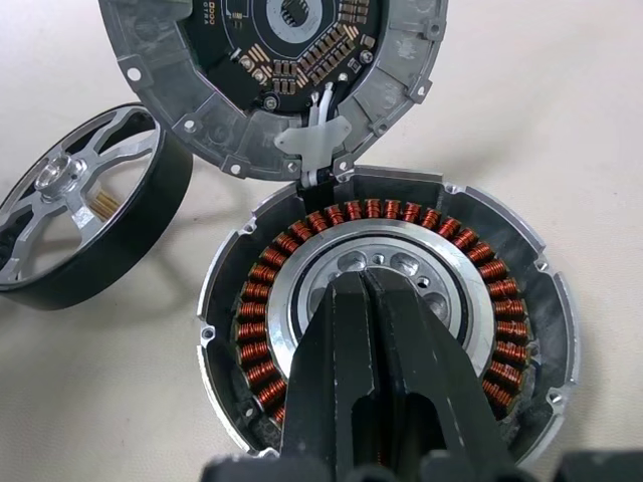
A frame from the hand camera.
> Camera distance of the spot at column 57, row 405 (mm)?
roughly 127 mm
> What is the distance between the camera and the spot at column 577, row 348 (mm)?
roughly 93 mm
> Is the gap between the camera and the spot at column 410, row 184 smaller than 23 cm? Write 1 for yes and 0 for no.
1
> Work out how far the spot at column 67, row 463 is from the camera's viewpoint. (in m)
roughly 0.117 m
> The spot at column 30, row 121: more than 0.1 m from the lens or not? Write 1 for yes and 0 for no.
1
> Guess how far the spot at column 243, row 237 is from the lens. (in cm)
roughly 12.2 cm
